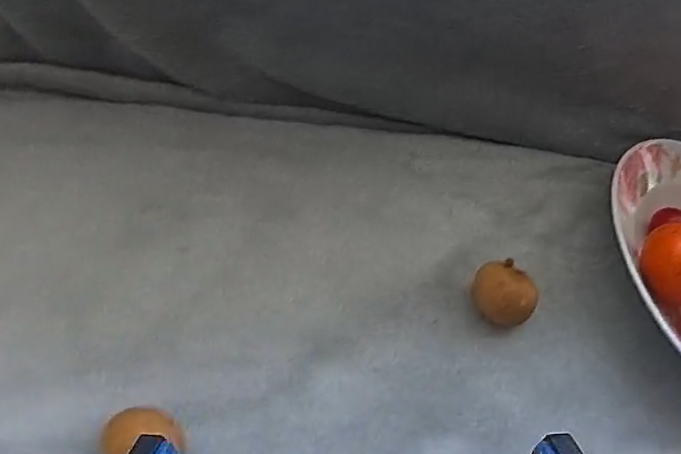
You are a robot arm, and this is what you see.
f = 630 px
To place the floral plate seen at (x=630, y=185) at the brown longan seen at (x=504, y=295), the robot would have to move it horizontally to the left in the image.
In this shot, the vertical image direction of the brown longan seen at (x=504, y=295) with respect to the floral plate seen at (x=630, y=185) is down.
